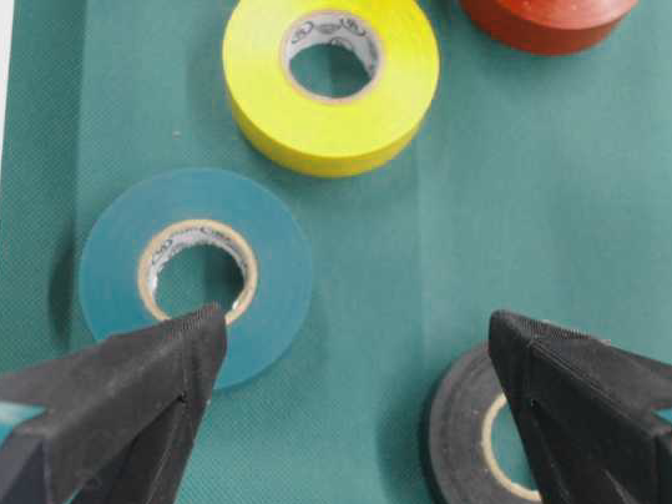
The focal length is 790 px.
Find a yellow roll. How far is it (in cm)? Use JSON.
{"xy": [319, 136], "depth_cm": 26.4}
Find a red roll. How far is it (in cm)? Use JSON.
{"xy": [549, 28], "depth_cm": 28.2}
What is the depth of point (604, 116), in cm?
29.8
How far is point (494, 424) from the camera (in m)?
0.265
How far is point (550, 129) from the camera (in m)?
0.294
